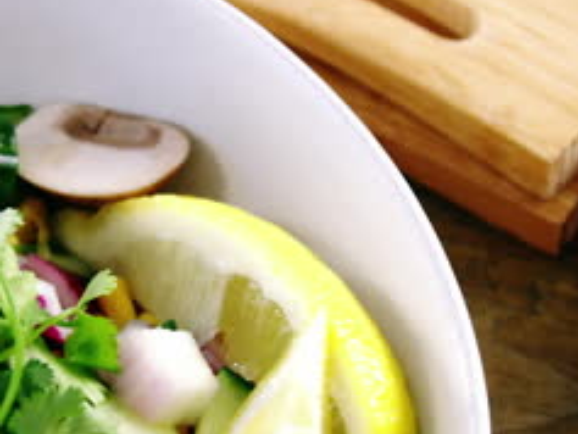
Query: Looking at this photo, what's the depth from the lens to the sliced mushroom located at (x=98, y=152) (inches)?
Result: About 16.3 in.
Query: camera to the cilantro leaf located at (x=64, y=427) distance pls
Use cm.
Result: About 34.3 cm.
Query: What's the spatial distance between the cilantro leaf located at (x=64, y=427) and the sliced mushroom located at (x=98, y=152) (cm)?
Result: About 8.3 cm.
